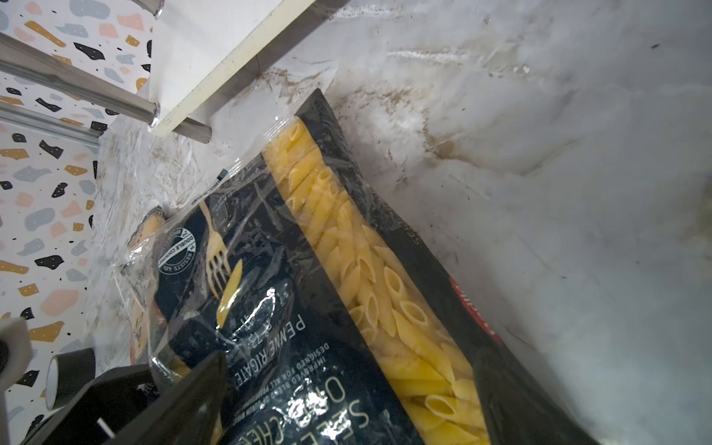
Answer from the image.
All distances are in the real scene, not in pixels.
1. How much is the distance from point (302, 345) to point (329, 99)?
205 mm
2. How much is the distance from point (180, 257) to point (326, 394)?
130 mm
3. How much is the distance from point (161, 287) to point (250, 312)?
76 mm
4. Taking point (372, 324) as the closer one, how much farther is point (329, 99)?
121 mm
